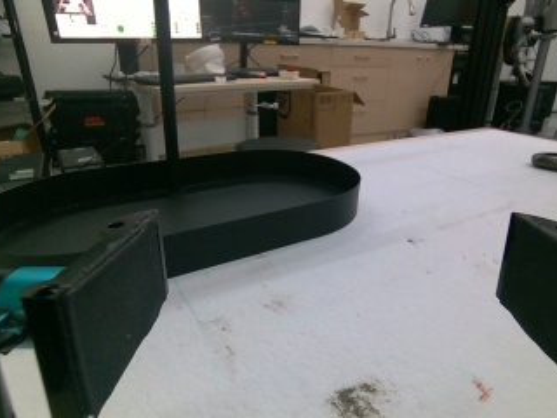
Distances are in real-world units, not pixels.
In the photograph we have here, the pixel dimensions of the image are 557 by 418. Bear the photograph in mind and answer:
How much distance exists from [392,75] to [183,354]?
339.0 cm

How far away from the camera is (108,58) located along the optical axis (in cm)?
283.1

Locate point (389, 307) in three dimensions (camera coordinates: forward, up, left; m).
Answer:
(0.214, -0.056, -0.064)

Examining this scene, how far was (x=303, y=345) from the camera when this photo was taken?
186 mm

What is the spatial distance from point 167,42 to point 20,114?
2.98 metres

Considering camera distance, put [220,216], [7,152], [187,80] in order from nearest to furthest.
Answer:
[220,216] < [187,80] < [7,152]

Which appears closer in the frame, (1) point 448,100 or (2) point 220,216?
(2) point 220,216

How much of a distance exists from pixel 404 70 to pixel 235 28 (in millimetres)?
1897

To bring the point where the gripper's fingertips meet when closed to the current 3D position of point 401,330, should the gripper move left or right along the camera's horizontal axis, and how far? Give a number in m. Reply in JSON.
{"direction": "right", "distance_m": 0.050}

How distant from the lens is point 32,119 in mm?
2406

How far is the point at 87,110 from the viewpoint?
247.4 cm

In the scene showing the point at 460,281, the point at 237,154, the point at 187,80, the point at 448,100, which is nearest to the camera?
the point at 460,281

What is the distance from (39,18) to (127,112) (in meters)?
0.93

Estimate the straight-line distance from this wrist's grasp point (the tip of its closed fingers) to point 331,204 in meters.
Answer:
0.18

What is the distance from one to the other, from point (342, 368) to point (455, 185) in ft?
1.05

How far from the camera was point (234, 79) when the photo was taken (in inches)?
71.86

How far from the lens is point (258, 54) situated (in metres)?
2.60

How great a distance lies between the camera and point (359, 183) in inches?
12.69

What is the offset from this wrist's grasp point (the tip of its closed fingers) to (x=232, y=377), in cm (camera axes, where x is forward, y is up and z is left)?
(5.5, -6.7, 3.5)

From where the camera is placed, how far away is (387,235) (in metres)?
0.30

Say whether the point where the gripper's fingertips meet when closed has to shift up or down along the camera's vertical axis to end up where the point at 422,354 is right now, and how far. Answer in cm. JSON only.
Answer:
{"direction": "down", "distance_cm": 6.3}

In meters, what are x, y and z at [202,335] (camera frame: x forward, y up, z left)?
(0.193, -0.064, 0.038)

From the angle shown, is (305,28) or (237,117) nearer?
(237,117)

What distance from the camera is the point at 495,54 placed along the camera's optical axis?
1.37 metres

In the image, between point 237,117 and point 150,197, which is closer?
point 150,197

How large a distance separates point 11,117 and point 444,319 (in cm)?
324.4

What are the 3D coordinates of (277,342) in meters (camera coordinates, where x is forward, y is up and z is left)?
(0.188, -0.066, 0.000)
